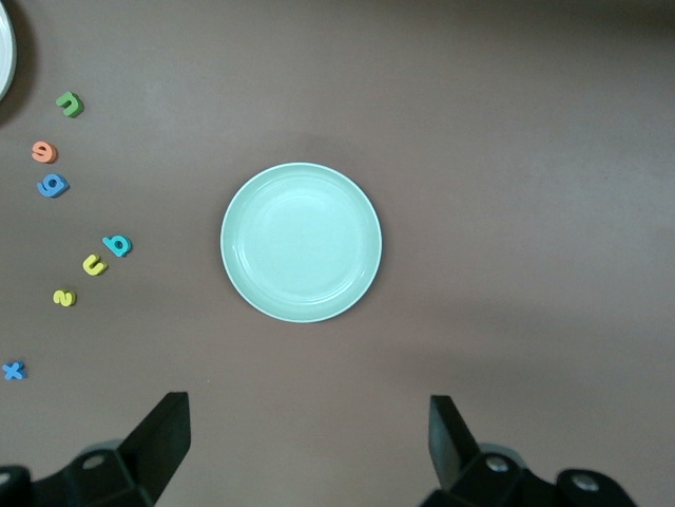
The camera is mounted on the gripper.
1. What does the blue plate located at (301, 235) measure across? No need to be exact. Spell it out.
Twenty centimetres.
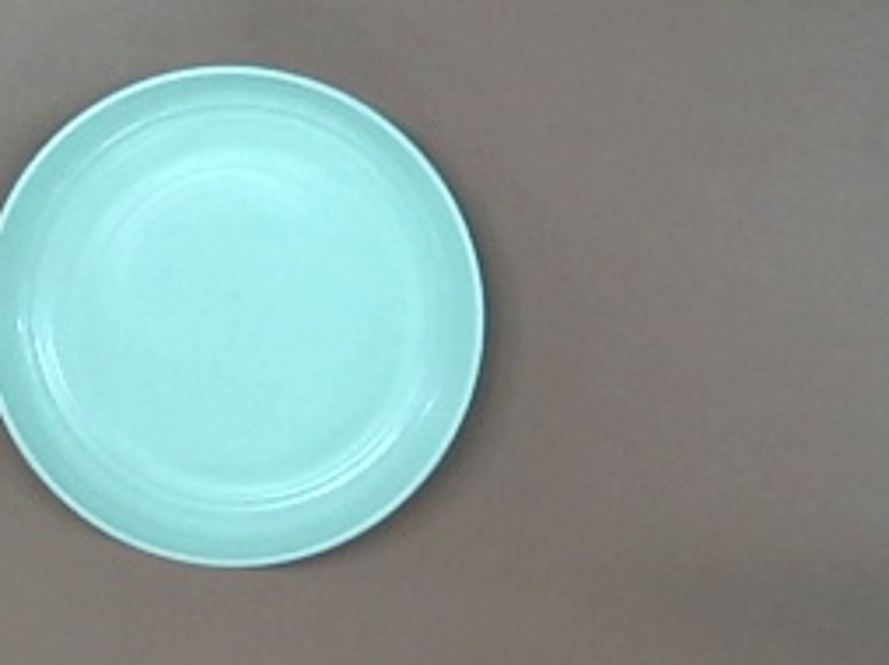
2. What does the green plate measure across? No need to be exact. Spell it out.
Twenty centimetres.
